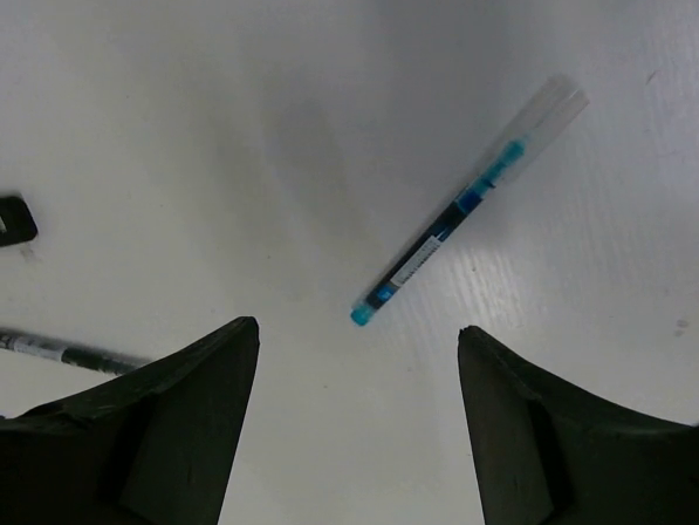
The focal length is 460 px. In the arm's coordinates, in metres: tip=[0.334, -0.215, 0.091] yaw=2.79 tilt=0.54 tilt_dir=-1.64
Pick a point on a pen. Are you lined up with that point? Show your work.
Pen: at (560, 101)
Going straight down, the gripper lands at: (389, 258)
Gap right in the picture ≈ 0.068 m
Gap up in the picture ≈ 0.072 m
Picture right, in the arm's axes = (cos(yaw), sin(yaw)) = (cos(2.79), sin(2.79)) = (-0.939, 0.344)
Picture up, in the arm's axes = (-sin(yaw), cos(yaw)) = (-0.344, -0.939)
Move = gap right × picture right + gap up × picture up = 0.068 × (-0.939, 0.344) + 0.072 × (-0.344, -0.939) = (-0.089, -0.044) m
Target = tip + move = (0.334, -0.215) + (-0.089, -0.044) = (0.245, -0.259) m
Length of the move = √((-0.089)² + (-0.044)²) = 0.099 m
Lined up (within 0.02 m)? 0.099 ≥ 0.02, so no
